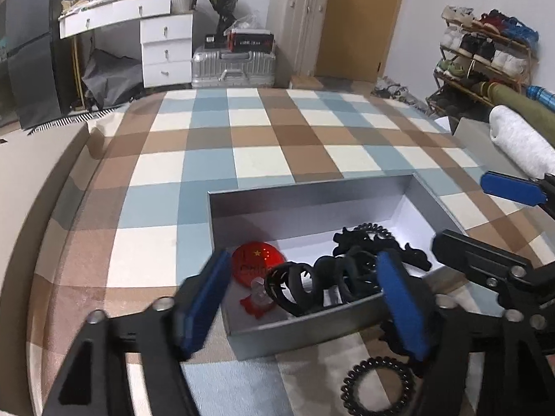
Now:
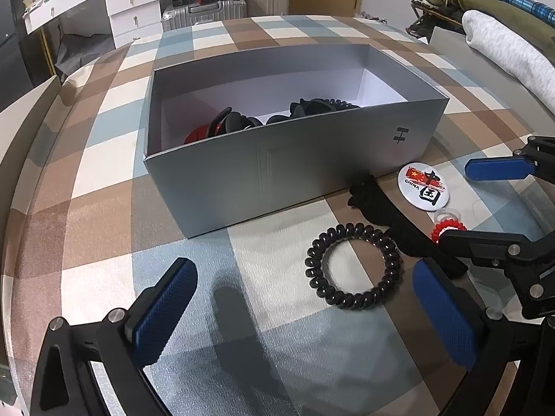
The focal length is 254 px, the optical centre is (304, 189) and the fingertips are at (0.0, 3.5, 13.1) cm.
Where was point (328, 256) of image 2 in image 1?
[359, 381]
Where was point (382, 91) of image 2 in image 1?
[416, 218]
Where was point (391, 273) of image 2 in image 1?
[405, 395]
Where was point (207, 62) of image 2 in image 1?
[261, 191]
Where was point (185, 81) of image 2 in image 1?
[238, 204]
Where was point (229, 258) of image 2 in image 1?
[277, 382]
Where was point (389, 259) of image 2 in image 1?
[405, 385]
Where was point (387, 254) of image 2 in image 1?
[404, 380]
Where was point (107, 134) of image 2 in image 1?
[142, 219]
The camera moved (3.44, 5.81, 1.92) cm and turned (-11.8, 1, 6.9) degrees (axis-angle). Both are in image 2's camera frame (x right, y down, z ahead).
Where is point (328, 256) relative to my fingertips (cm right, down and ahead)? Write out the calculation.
In image 1: (359, 381)
Lens distortion: too large to triangulate
Estimated depth ~ 13.8 cm
Right of the camera = (x - centre x) * depth / focal length = (328 - 304) * 13.8 / 254 = 1.3 cm
Down from the camera = (y - centre y) * depth / focal length = (256 - 189) * 13.8 / 254 = 3.6 cm
Offset = (right, down, depth) - fingertips = (1.3, 3.6, 13.8) - (0.0, 3.5, 13.1) = (1.3, 0.1, 0.7) cm
Would the fingertips close on that exact spot? maybe
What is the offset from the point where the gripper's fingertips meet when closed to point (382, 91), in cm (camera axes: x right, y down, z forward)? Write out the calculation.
In image 1: (416, 218)
Lens distortion: too large to triangulate
Estimated depth ~ 20.4 cm
Right of the camera ~ 6.9 cm
Down from the camera ~ -8.6 cm
Offset = (right, down, depth) - fingertips = (6.9, -8.6, 20.4) - (0.0, 3.5, 13.1) = (6.9, -12.1, 7.3) cm
Would the fingertips close on that exact spot? no
